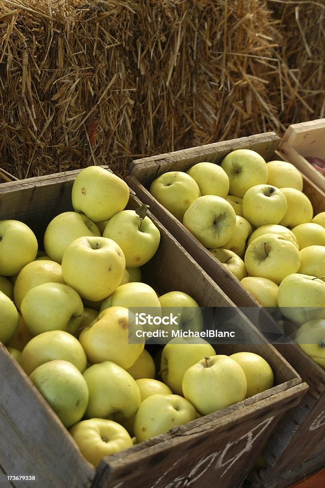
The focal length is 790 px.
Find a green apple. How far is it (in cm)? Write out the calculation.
Pixel: (53, 350)
Endpoints: (21, 352), (82, 348)
Span in the image = √((82 - 21)² + (352 - 348)²) = 61 px
True span ≈ 7.1 cm
Depth = focal length × true span / span in the image = 790 × 7.1 / 61 = 92.0 cm
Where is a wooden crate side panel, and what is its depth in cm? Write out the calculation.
Pixel: (200, 156)
Endpoints: (128, 171), (279, 139)
Span in the image = √((279 - 128)² + (171 - 139)²) = 154 px
True span ≈ 25.0 cm
Depth = focal length × true span / span in the image = 790 × 25.0 / 154 = 128.2 cm
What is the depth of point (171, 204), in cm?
120.5
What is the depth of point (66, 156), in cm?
143.8
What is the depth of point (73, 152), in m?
1.441
